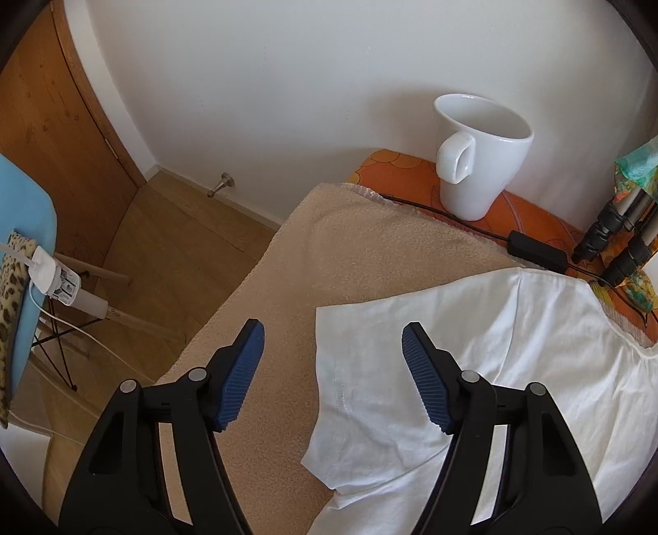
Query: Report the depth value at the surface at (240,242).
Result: 27.5in
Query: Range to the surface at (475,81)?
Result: 6.1in
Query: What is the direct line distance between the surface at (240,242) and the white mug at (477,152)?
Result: 26.2in
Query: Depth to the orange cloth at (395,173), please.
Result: 9.9in
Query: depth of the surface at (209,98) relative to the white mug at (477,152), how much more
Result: 10.4in
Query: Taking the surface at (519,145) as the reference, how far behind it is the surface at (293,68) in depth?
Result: 5.3in
